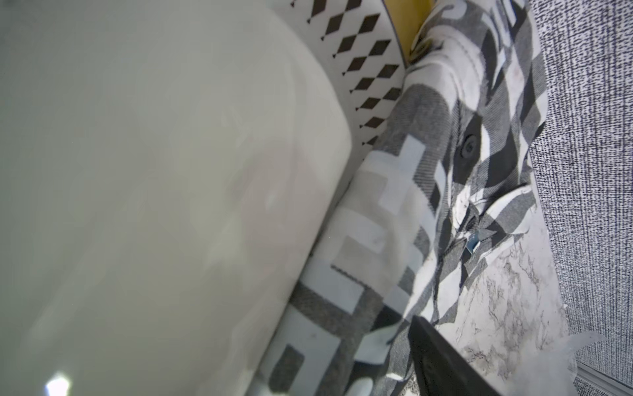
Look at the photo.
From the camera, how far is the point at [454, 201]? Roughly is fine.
about 16 centimetres
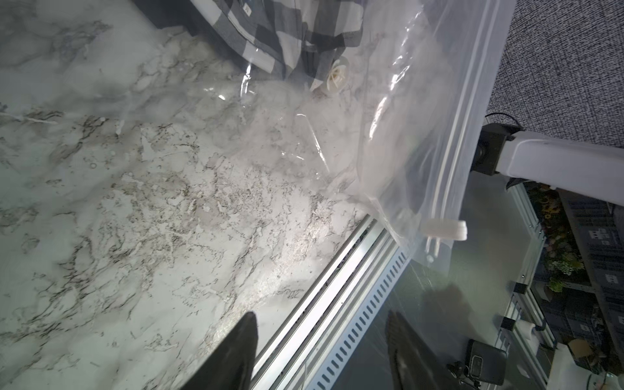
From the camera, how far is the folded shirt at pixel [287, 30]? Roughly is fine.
about 33 centimetres
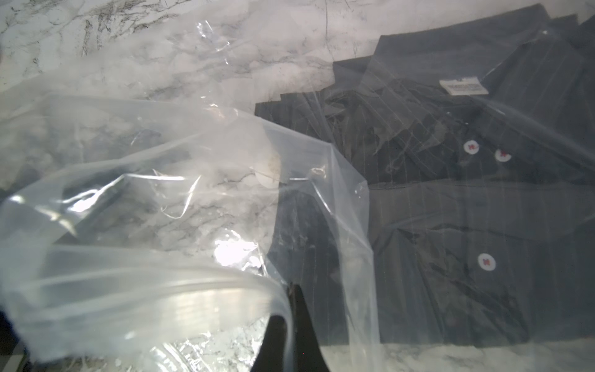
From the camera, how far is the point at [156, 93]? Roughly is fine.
about 29 centimetres
